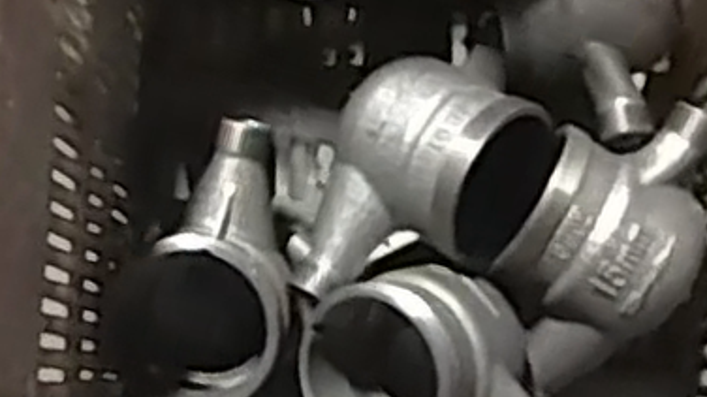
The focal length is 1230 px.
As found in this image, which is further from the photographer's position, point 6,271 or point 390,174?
point 390,174

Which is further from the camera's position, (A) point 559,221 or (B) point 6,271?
(A) point 559,221

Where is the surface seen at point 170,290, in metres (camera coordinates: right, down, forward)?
(-0.088, 0.044, 0.593)

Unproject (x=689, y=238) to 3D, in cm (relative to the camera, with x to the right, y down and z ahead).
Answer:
(15.0, 1.8, 55.9)

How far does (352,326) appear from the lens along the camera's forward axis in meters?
0.58

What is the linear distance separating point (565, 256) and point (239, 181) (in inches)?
5.93

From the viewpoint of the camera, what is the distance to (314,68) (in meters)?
0.66

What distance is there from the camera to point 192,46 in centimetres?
63.6

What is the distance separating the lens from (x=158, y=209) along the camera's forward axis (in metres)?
0.64

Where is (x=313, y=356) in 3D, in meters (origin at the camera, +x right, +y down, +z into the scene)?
(-0.019, 0.072, 0.565)

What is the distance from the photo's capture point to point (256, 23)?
64.3cm

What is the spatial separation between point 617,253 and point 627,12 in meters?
0.11

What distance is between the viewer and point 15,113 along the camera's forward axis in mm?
408

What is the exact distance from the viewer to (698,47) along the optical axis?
628mm

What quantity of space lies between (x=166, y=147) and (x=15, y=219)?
230mm

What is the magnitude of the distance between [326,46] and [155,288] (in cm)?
16.3

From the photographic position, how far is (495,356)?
545mm

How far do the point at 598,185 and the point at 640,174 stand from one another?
0.02 meters

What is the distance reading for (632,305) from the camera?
1.812 ft

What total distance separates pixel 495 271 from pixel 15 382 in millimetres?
235

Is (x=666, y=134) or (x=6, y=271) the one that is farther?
(x=666, y=134)
